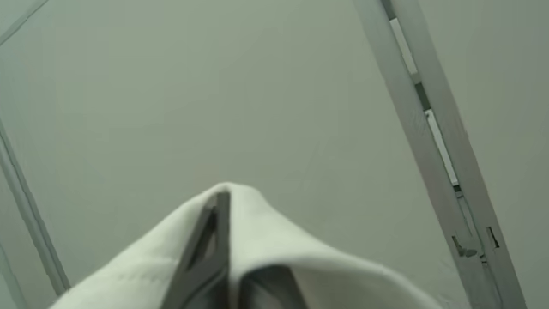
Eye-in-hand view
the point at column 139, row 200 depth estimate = 0.836 m
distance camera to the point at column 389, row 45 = 0.615 m
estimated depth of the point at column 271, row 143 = 0.707 m
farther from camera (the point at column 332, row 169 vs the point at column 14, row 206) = The point at column 14, row 206
